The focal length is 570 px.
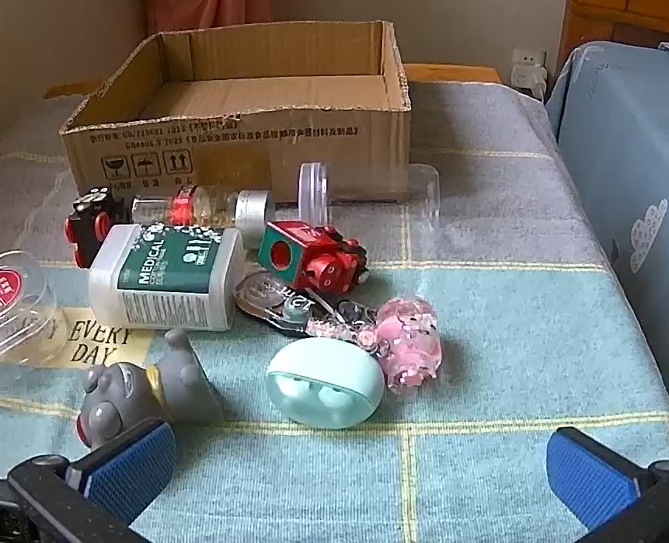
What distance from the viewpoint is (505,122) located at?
53.3 centimetres

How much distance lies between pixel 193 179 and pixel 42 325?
0.149 meters

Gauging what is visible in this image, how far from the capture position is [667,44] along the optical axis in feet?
3.379

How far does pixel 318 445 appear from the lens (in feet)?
0.894

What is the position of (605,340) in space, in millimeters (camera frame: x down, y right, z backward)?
(40, 161, -317)

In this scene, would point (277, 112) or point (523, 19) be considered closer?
point (277, 112)

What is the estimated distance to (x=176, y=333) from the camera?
0.273 m

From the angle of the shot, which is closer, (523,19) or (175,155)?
(175,155)

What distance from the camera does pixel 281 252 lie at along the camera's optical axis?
1.117 ft

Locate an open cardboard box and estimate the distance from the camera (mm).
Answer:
[243,127], 378 mm

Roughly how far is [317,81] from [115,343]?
367 millimetres

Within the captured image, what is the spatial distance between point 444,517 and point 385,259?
7.20 inches

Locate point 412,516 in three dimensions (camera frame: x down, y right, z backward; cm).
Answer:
(10.9, 3.4, -24.1)

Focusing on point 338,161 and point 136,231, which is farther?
point 338,161

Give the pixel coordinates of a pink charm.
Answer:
(410, 340)

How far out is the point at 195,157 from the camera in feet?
1.285

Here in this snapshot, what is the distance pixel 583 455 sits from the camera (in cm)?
10.9

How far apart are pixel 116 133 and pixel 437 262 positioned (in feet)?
0.779

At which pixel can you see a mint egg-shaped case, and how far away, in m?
(325, 383), 0.275 m

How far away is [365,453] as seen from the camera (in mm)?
268
